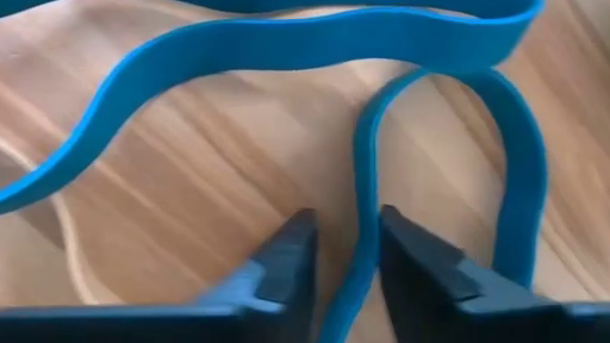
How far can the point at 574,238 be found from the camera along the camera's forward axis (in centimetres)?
13.0

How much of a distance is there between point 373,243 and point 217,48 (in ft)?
0.22

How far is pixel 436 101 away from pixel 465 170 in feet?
0.08

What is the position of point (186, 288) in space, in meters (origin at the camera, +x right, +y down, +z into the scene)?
(-0.031, 0.031, 0.104)

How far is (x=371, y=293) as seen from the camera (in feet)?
0.38

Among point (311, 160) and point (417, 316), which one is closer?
point (417, 316)

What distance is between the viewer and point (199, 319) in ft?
0.11

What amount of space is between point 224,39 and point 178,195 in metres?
0.04

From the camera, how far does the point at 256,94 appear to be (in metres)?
0.10

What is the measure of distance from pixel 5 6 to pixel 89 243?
0.06 metres

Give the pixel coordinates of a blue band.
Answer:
(448,39)

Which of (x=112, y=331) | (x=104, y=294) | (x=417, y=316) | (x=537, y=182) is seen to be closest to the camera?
(x=112, y=331)

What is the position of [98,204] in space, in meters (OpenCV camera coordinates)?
(-0.051, 0.008, 0.097)

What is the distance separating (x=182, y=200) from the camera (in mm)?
102

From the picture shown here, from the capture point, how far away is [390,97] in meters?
0.11

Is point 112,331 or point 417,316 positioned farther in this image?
point 417,316

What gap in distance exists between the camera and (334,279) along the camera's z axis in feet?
0.37

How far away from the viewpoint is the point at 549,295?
0.13 meters
